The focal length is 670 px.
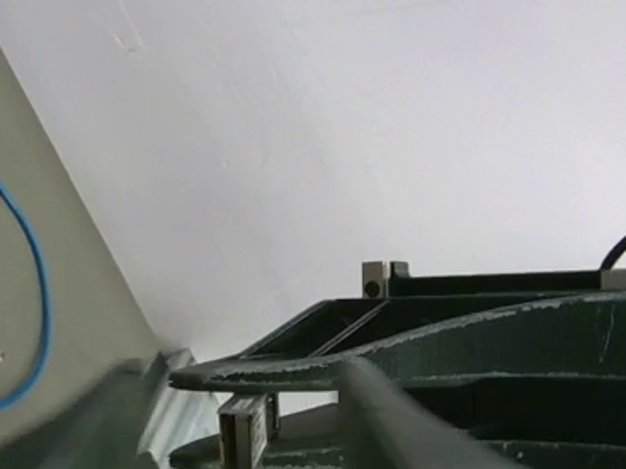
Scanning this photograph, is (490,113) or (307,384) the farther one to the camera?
(490,113)

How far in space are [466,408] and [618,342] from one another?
42 millimetres

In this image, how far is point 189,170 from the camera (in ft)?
2.673

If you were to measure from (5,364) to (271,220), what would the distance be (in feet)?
1.218

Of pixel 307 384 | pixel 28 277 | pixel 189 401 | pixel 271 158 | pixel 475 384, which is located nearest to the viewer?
pixel 307 384

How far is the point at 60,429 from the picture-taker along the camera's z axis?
3.74 inches

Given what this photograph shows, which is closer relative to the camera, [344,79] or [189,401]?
[344,79]

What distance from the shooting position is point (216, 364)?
0.593 feet

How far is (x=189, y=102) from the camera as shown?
788mm

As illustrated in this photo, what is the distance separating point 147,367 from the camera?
804mm

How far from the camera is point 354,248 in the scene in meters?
0.832

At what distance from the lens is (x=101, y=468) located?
0.095m

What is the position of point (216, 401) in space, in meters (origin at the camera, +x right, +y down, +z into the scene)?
(-0.138, 0.241, 0.933)

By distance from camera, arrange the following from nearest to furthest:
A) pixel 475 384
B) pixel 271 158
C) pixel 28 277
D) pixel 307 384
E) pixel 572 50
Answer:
1. pixel 307 384
2. pixel 475 384
3. pixel 28 277
4. pixel 572 50
5. pixel 271 158

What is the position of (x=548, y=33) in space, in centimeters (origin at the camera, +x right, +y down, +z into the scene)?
(24.1, -20.7, 73.5)

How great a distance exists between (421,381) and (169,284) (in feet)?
2.373

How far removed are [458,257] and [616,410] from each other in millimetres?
653

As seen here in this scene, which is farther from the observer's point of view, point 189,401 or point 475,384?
point 189,401

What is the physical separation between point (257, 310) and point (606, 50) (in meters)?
0.491

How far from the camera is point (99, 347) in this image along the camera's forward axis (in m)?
0.716

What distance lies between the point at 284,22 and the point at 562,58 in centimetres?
29.5

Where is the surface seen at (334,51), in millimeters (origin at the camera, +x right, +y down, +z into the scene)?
(21, -201, 758)

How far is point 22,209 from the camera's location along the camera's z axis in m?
0.667
